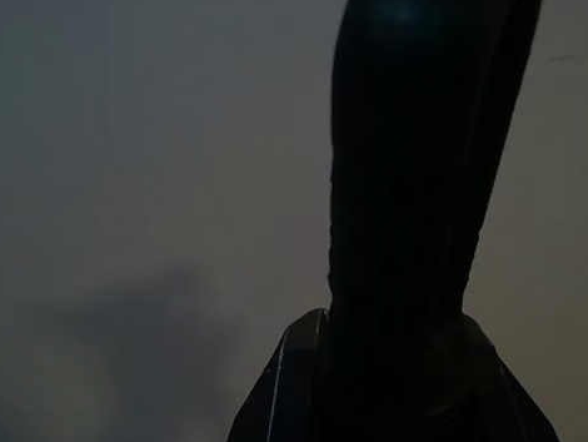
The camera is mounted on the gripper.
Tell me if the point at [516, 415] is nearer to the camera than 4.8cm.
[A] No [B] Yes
A
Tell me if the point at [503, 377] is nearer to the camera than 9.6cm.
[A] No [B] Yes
B
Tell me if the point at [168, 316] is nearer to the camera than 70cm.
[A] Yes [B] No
A
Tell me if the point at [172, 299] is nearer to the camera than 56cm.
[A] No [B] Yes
B
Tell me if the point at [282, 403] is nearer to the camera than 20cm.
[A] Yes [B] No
A
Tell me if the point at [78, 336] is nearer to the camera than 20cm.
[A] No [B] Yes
A
